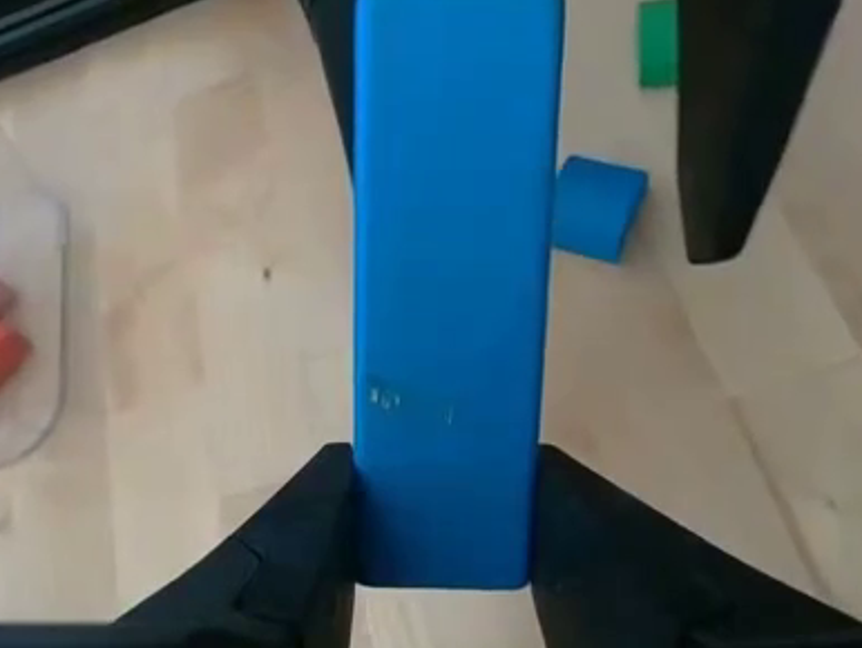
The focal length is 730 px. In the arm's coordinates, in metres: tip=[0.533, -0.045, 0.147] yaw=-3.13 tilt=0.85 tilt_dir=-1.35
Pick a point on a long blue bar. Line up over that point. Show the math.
Long blue bar: pixel (456, 271)
Where the gripper would land: (438, 492)
Offset right in the picture ≈ 0.008 m
Offset up in the picture ≈ 0.017 m
Picture right, in the arm's axes = (cos(yaw), sin(yaw)) = (cos(-3.13), sin(-3.13)) = (-1.000, -0.012)
Picture up, in the arm's axes = (-sin(yaw), cos(yaw)) = (0.012, -1.000)
Move = offset right · picture right + offset up · picture up = 0.008 · (-1.000, -0.012) + 0.017 · (0.012, -1.000) = (-0.008, -0.017) m
New position = tip + move = (0.533, -0.045) + (-0.008, -0.017) = (0.525, -0.062) m
Distance to move = √((-0.008)² + (-0.017)²) = 0.019 m
Already lined up (within 0.02 m)? 0.019 < 0.02, so yes
